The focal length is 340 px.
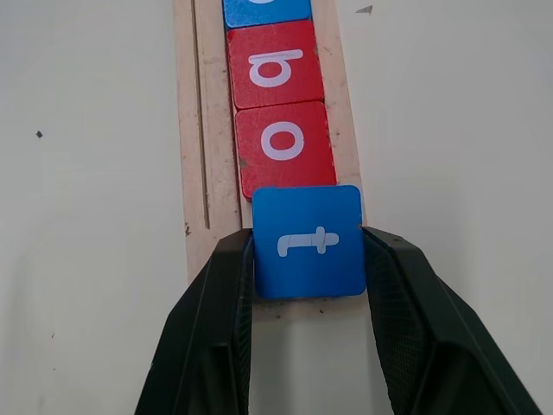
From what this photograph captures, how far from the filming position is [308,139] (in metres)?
0.106

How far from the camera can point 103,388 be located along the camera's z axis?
108 millimetres

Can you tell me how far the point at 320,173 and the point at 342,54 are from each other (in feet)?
0.151

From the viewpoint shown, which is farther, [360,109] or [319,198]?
[360,109]

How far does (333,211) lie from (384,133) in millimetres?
45

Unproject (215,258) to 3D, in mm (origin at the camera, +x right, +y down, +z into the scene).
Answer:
(-13, 12, 77)

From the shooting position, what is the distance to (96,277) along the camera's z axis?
0.373 feet

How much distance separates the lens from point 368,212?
115 millimetres

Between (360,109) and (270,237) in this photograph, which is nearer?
(270,237)

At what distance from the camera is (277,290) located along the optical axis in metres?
0.091

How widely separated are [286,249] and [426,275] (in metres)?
0.036

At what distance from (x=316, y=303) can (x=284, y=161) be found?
46 mm

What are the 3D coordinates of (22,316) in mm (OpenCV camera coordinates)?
(-84, 36, 113)

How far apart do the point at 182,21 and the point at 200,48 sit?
0.012m

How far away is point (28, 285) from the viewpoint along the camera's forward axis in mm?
114

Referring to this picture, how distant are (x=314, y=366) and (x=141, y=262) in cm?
6.5

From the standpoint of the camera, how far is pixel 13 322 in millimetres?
112

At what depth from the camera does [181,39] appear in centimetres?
11.9

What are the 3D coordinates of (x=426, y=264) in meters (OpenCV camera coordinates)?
(0.033, 0.012, 0.072)

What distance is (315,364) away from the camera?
0.105m
